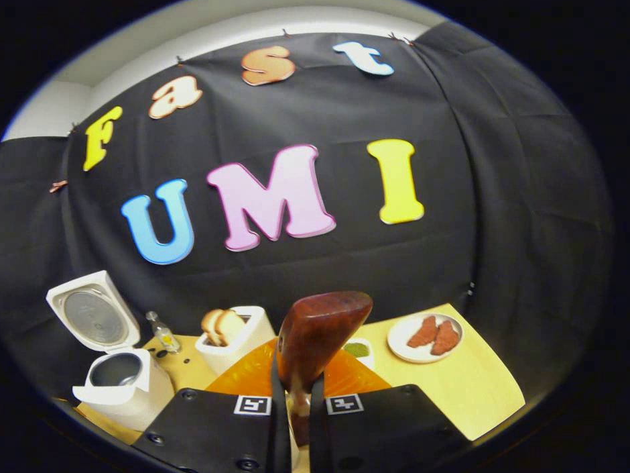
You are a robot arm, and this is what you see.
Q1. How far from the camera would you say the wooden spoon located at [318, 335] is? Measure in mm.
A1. 67 mm

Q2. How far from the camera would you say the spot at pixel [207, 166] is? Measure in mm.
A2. 612 mm

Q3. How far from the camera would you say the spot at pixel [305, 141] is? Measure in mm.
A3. 629 mm

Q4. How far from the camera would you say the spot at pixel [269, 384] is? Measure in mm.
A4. 75 mm

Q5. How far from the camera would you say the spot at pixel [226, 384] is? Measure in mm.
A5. 70 mm

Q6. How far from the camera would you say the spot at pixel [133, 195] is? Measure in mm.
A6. 576 mm

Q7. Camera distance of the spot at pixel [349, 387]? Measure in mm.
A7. 74 mm

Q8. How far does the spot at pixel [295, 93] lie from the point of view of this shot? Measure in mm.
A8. 601 mm

